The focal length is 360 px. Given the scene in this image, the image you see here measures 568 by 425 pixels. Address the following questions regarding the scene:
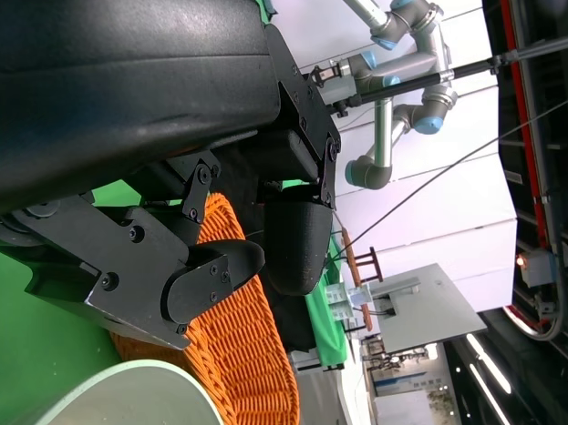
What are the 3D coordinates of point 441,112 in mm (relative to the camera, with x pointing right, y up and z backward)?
(685, 436, -1539)

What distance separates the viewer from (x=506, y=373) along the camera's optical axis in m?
4.694

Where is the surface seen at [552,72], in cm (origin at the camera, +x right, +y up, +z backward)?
(256.5, 134.4, -335.6)

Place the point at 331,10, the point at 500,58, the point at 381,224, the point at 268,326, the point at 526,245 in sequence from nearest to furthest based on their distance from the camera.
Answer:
the point at 268,326
the point at 500,58
the point at 331,10
the point at 381,224
the point at 526,245

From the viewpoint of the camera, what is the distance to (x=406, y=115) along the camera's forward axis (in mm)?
1612

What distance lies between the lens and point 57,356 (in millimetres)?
245

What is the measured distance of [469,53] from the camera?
169.9 cm

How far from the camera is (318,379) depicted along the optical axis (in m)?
1.933

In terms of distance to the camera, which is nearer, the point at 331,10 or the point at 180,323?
the point at 180,323

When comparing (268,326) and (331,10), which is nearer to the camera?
(268,326)

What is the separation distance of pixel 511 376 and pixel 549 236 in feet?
7.149

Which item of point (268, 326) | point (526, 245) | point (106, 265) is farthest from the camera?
point (526, 245)

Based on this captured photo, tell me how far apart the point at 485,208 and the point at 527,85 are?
2444 millimetres

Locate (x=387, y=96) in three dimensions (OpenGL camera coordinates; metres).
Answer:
(0.227, 0.257, -0.785)

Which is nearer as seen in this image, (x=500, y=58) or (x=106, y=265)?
(x=106, y=265)

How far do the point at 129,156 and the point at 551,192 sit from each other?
176.65 inches

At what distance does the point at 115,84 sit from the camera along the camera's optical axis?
0.057m

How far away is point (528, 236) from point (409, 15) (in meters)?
3.794

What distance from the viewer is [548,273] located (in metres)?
3.862

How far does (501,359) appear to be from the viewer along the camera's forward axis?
4.797m

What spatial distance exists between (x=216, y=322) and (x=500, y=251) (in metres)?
2.072

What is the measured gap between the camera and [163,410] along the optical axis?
0.751 feet

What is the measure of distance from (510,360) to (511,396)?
459 mm
